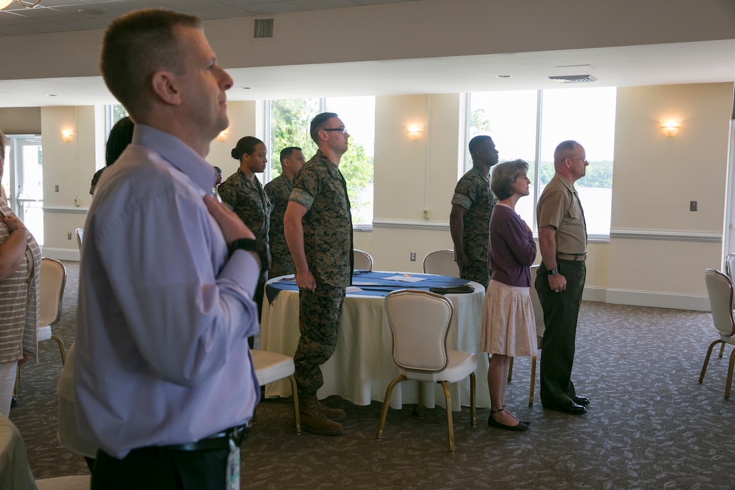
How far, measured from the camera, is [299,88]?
9.22 metres

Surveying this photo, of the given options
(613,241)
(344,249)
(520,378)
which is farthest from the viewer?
(613,241)

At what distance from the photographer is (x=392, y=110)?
986 cm

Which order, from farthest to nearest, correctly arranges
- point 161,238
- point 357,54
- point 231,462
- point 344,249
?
1. point 357,54
2. point 344,249
3. point 231,462
4. point 161,238

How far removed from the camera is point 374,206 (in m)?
10.1

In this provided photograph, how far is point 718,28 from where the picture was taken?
5.71 metres

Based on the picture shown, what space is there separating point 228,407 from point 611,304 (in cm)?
825

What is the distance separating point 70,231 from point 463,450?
11024 millimetres

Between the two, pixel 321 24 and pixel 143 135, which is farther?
pixel 321 24

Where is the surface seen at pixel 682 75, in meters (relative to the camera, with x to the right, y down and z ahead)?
(3.71, -1.99, 7.49)

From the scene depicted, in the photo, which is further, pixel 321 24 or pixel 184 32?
pixel 321 24

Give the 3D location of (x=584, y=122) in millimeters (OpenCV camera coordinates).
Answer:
(3157, -1777, 9258)

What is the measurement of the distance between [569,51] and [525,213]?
379 centimetres

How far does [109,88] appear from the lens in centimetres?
119

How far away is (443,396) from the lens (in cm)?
416

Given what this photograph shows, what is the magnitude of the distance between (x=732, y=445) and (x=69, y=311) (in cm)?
701

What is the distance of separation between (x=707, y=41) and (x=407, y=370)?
4.40 m

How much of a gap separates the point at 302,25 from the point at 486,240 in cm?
380

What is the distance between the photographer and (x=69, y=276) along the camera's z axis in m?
10.4

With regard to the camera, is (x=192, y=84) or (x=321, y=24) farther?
(x=321, y=24)

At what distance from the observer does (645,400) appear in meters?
4.51

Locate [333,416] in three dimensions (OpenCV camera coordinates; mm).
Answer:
(-215, 1081, 4012)

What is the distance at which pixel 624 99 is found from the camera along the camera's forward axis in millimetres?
8469
